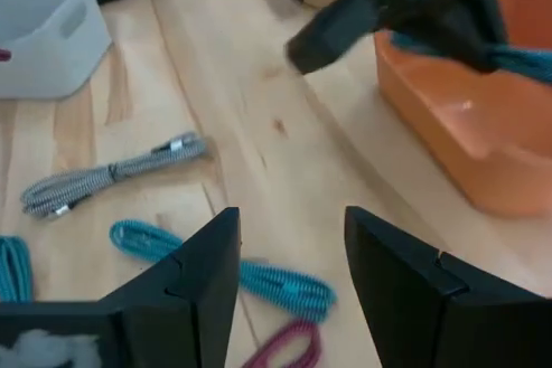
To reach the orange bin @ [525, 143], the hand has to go right.
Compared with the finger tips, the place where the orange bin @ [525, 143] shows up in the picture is higher.
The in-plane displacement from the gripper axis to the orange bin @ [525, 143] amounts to 19.3 cm right and 2.9 cm down.
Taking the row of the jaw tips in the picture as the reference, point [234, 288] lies below it.
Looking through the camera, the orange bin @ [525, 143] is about 28.3 cm away.
